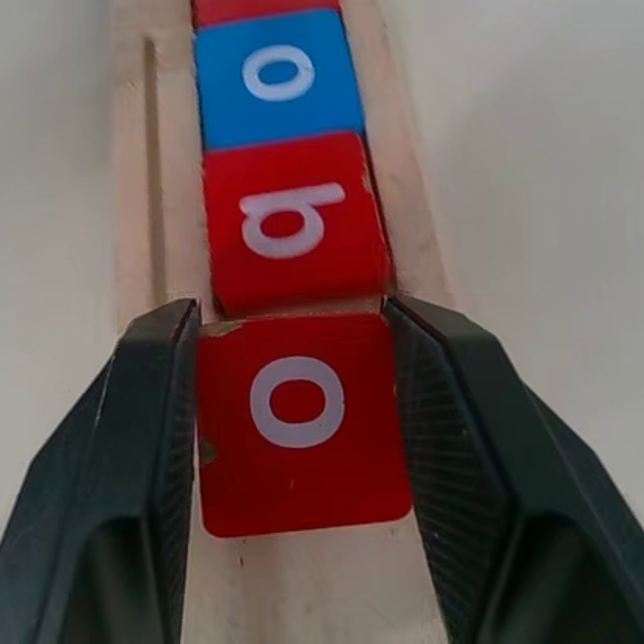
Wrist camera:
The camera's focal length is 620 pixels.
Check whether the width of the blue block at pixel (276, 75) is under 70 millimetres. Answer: yes
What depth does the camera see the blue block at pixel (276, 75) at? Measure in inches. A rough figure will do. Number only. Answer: 5
